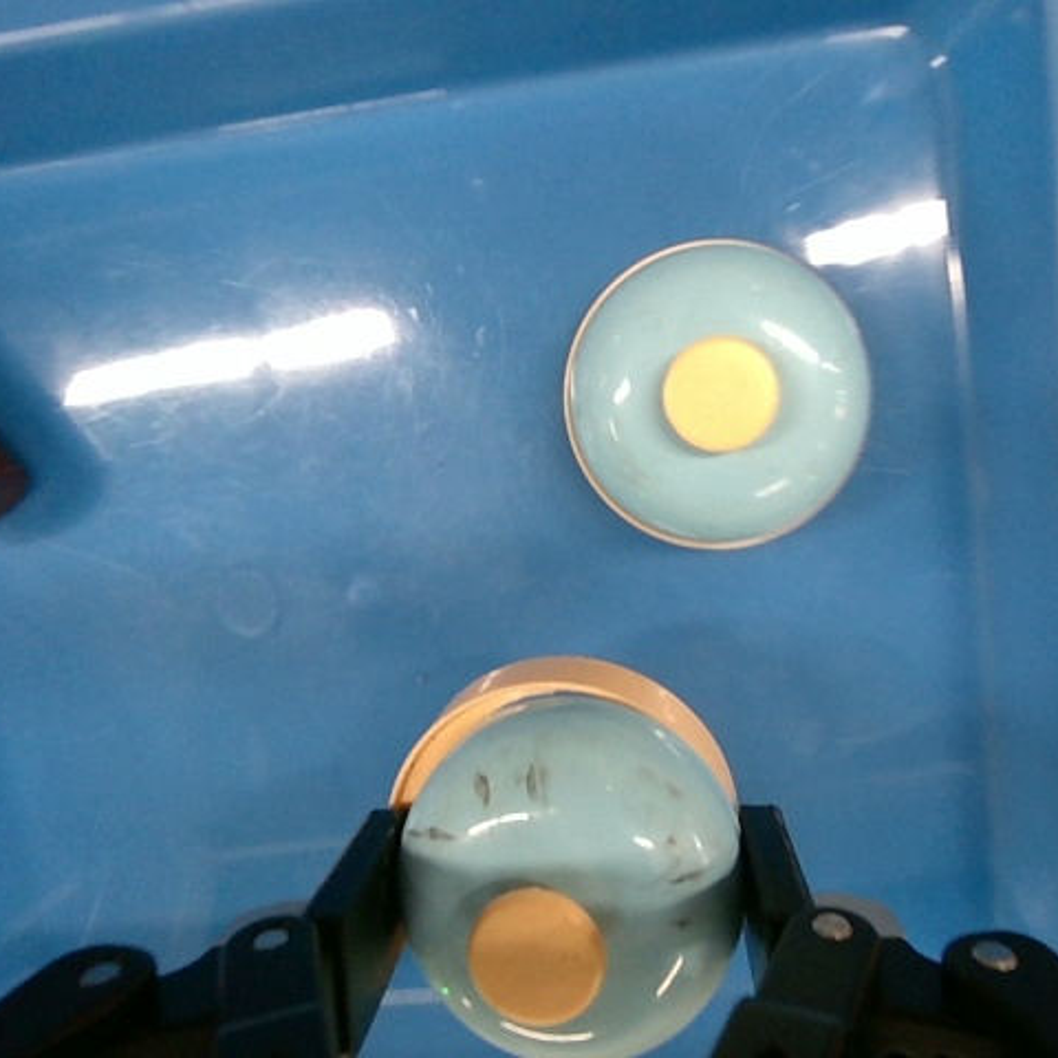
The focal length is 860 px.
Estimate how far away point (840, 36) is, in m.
0.176
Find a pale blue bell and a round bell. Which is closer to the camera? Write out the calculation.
Pale blue bell: pixel (558, 871), depth ~ 12.1 cm
Round bell: pixel (715, 395), depth ~ 14.6 cm
Depths: 12.1 < 14.6
Closer to the camera: pale blue bell
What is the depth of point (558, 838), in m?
0.122
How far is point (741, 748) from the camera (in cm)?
20.0
